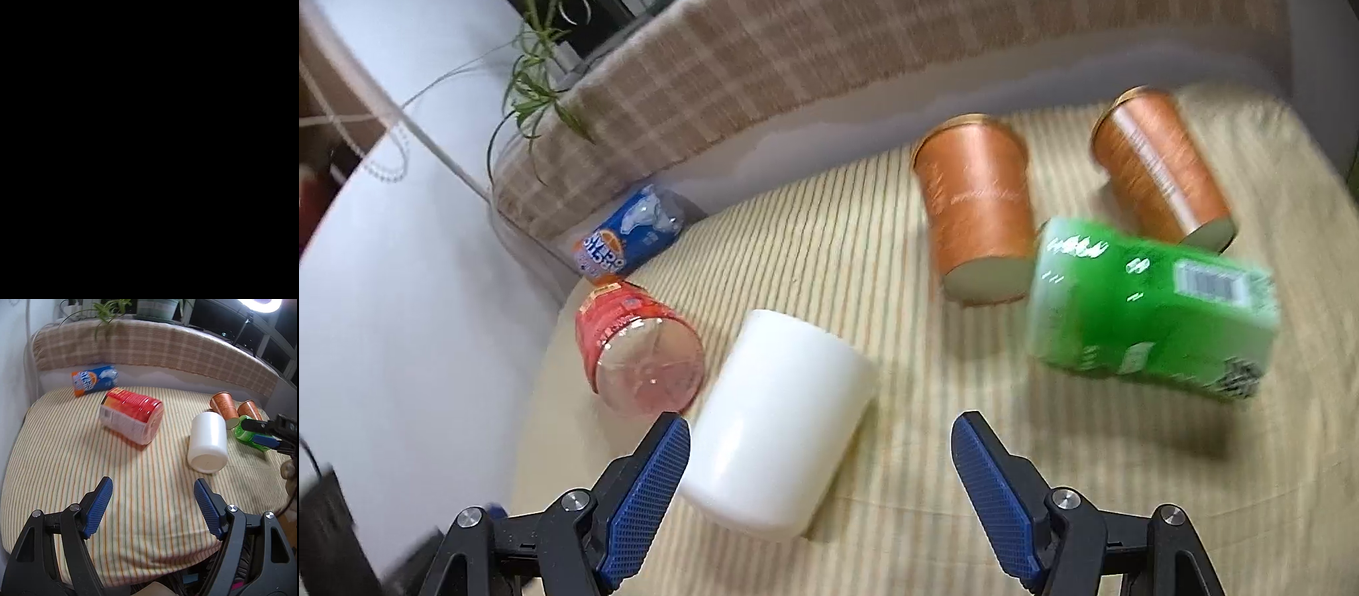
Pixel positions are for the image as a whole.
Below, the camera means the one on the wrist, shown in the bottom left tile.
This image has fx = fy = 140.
Prompt: i need the depth for the white cup at (207, 441)
Response: around 202 mm

Prompt: i need the depth for the blue-orange packet at (93, 379)
Response: around 303 mm

Prompt: i need the depth for the surface at (210, 457)
Response: around 202 mm

Prompt: i need the depth for the checked ledge at (151, 351)
Response: around 314 mm

